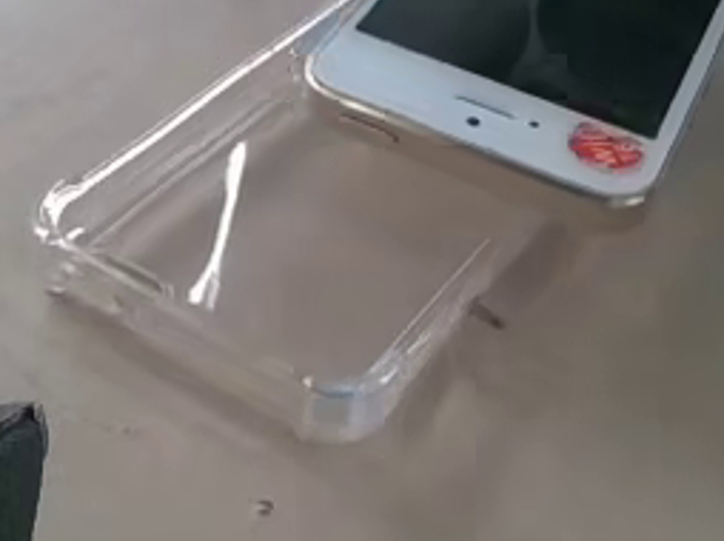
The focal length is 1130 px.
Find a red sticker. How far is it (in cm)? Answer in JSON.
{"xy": [594, 143], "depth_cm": 16.5}
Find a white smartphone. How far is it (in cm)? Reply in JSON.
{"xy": [543, 38], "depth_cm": 18.1}
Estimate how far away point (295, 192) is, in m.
0.187
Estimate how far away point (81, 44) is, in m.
0.209
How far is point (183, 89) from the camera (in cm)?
20.3
